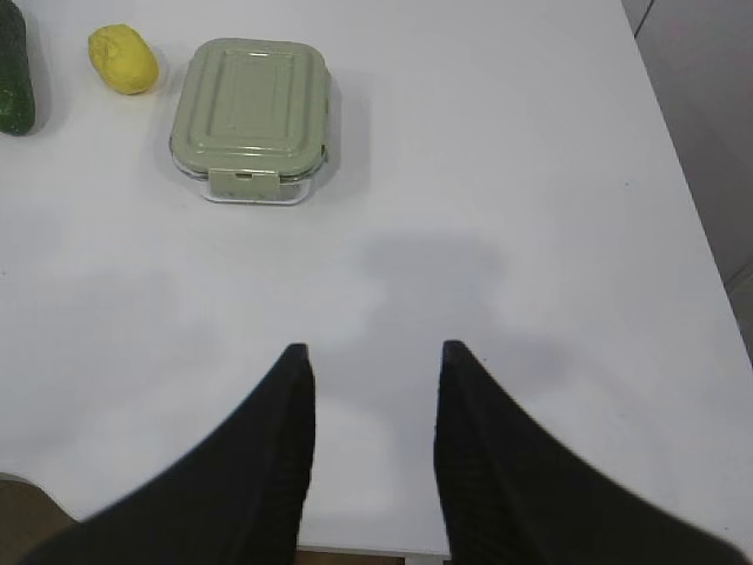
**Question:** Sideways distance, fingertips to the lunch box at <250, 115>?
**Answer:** 8.0cm to the left to line up with the lunch box at <250, 115>.

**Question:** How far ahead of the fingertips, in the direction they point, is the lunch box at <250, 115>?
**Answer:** 31.2cm ahead.

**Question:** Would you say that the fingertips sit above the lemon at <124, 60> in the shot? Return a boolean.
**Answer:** False.

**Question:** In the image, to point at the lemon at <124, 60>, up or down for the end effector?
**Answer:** Up, as the camera sees it.

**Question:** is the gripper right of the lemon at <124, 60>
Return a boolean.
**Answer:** True

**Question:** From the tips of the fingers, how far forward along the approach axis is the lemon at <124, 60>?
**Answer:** 38.9cm in the pointing direction.

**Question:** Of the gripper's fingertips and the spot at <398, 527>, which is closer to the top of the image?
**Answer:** The gripper's fingertips are nearer the top of the image than the spot at <398, 527>.

